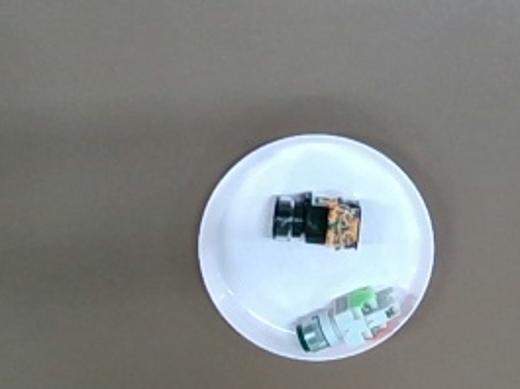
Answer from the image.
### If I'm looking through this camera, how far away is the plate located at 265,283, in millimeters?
614

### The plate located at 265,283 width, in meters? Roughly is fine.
0.18

